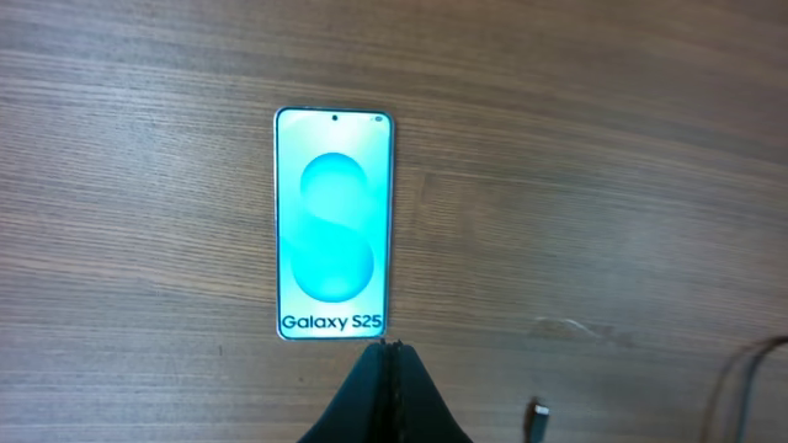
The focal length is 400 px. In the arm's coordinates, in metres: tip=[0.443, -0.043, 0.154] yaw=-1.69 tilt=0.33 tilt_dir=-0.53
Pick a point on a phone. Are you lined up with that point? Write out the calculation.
Phone: pixel (333, 222)
Going straight down, the gripper lands at: (359, 237)
Gap right in the image ≈ -0.016 m
Gap up in the image ≈ 0.010 m
Image right, in the arm's axes = (cos(yaw), sin(yaw)) = (cos(-1.69), sin(-1.69)) = (-0.119, -0.993)
Image up, in the arm's axes = (-sin(yaw), cos(yaw)) = (0.993, -0.119)
Move = gap right × image right + gap up × image up = -0.016 × (-0.119, -0.993) + 0.010 × (0.993, -0.119) = (0.012, 0.015) m
Target = tip + move = (0.443, -0.043) + (0.012, 0.015) = (0.455, -0.028) m
Length of the move = √(0.012² + 0.015²) = 0.019 m
Lined up (within 0.02 m)? 0.019 < 0.02, so yes
